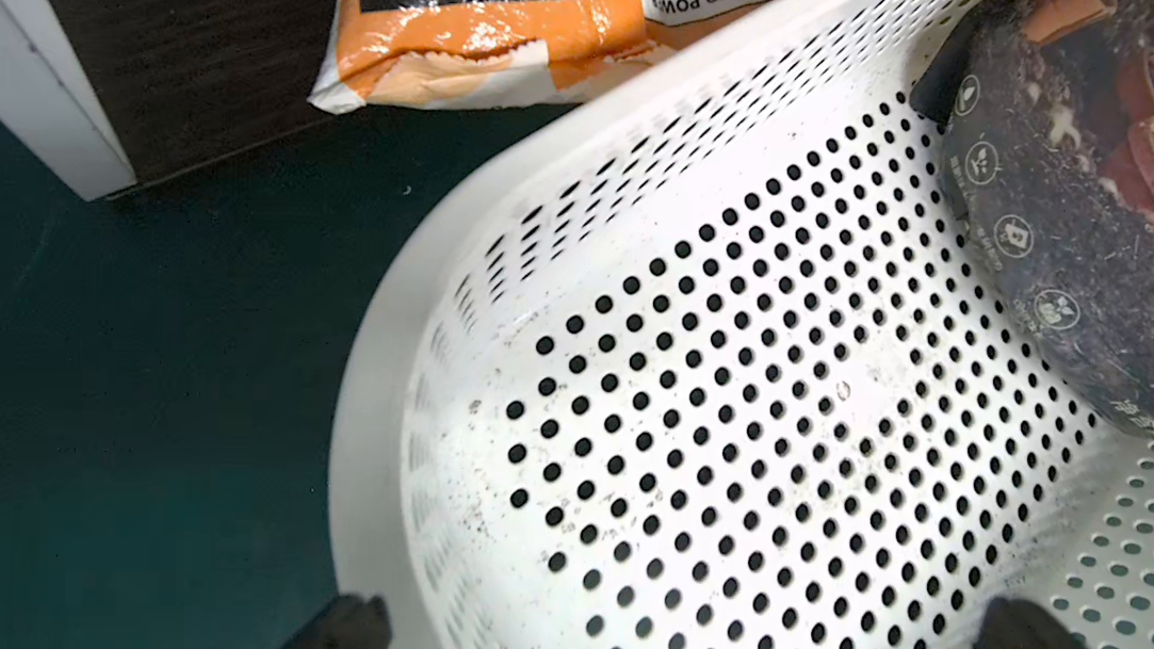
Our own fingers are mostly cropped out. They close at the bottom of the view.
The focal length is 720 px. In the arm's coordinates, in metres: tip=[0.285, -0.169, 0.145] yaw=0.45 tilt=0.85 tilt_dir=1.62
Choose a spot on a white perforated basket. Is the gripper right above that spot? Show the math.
White perforated basket: pixel (713, 444)
Where the gripper would land: (500, 548)
Offset right in the image ≈ 0.069 m
Offset up in the image ≈ 0.028 m
Image right, in the arm's axes = (cos(yaw), sin(yaw)) = (cos(0.45), sin(0.45)) = (0.900, 0.435)
Image up, in the arm's axes = (-sin(yaw), cos(yaw)) = (-0.435, 0.900)
Move = offset right × image right + offset up × image up = 0.069 × (0.900, 0.435) + 0.028 × (-0.435, 0.900) = (0.050, 0.055) m
Target = tip + move = (0.285, -0.169) + (0.050, 0.055) = (0.335, -0.114) m
Distance to move = √(0.050² + 0.055²) = 0.074 m
Lined up (within 0.02 m)? 0.074 ≥ 0.02, so no
